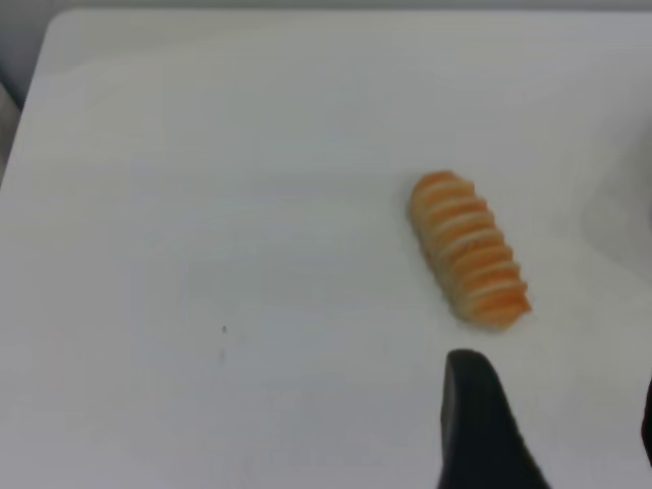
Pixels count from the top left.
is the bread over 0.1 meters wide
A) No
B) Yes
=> A)
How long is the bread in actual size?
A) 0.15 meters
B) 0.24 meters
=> A)
